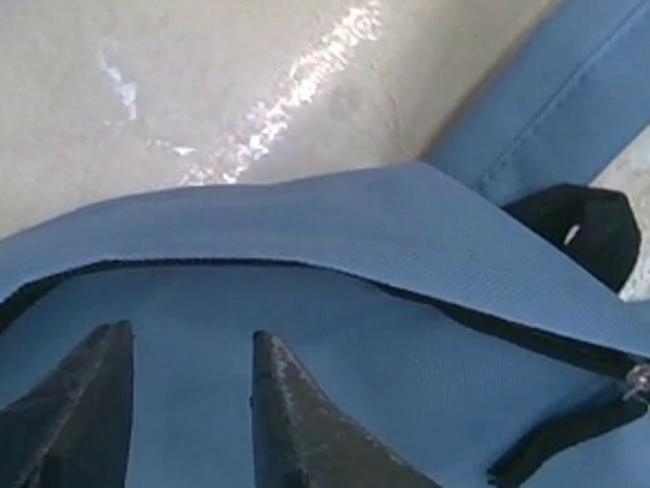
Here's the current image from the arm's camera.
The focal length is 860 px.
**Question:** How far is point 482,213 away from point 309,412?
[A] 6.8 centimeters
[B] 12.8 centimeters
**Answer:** [B]

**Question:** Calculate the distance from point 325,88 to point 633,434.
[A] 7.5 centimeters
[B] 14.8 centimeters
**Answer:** [B]

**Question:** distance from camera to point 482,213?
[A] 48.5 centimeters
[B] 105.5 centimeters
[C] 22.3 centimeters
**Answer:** [C]

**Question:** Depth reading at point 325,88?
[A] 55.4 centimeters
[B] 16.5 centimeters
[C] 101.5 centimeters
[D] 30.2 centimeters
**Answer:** [D]

